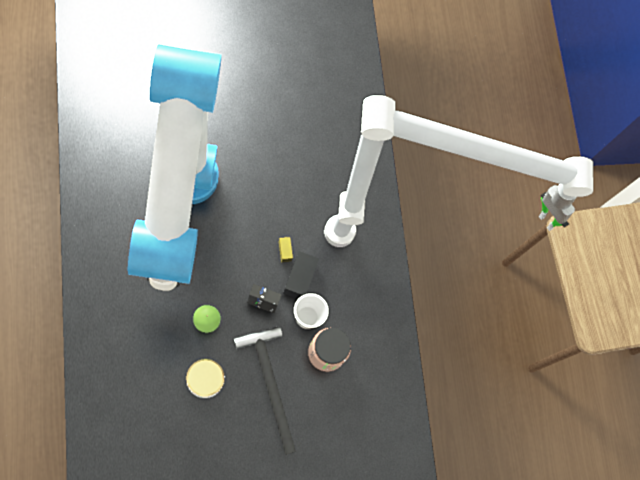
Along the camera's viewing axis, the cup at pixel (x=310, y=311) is 7.1 ft out.
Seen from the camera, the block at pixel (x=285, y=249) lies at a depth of 7.1 ft.
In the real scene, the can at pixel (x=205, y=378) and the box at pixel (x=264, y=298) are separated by 0.7 ft, point to point.
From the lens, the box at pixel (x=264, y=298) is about 6.8 ft away.
